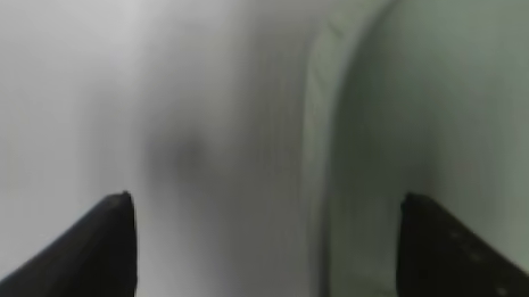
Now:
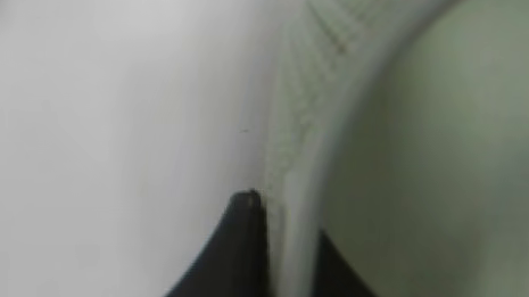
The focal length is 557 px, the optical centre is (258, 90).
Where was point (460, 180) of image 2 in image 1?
out of view
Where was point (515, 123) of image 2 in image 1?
out of view
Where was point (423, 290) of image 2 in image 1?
out of view
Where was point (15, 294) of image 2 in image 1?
out of view
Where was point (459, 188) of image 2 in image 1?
out of view
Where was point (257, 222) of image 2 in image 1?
on the gripper
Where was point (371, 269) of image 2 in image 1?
out of view
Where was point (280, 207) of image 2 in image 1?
on the gripper
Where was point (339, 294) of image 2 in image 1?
on the gripper
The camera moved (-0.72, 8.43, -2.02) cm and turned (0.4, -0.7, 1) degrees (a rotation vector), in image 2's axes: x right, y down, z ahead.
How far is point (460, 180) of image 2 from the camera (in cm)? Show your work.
Match in image 1: out of view, so can't triangulate
Depth by eye ≈ 17.3 cm
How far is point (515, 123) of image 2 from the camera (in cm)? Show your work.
Match in image 1: out of view, so can't triangulate
Depth by eye ≈ 17.2 cm
